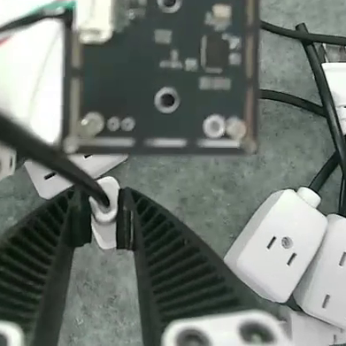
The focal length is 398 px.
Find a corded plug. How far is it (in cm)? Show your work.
Position in the image: (343, 90)
Opposite edges: (342, 62), (342, 133)
Apparent size = 133 - 62 = 71 px
Real size: about 4.0 cm
Depth = focal length * real size / apparent size = 398 * 4.0 / 71 = 22.4 cm
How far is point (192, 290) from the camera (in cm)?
8.8
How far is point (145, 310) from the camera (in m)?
0.09
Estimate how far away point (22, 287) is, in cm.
8.6
